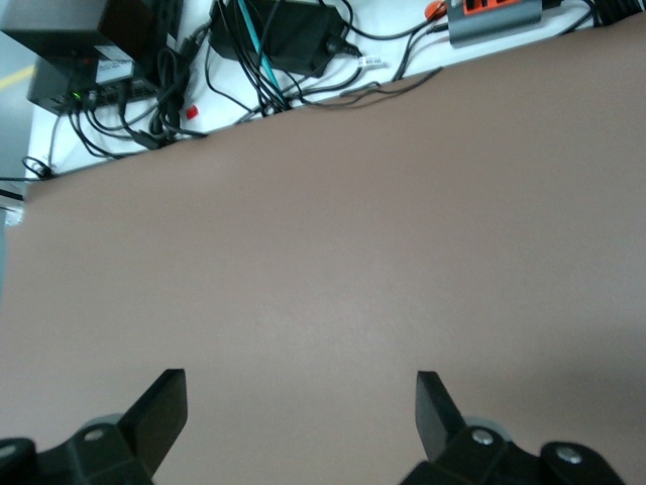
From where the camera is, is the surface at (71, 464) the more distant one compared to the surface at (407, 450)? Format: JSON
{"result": false}

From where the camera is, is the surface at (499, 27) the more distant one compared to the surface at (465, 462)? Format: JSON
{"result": true}

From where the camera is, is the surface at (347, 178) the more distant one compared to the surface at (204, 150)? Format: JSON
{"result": false}

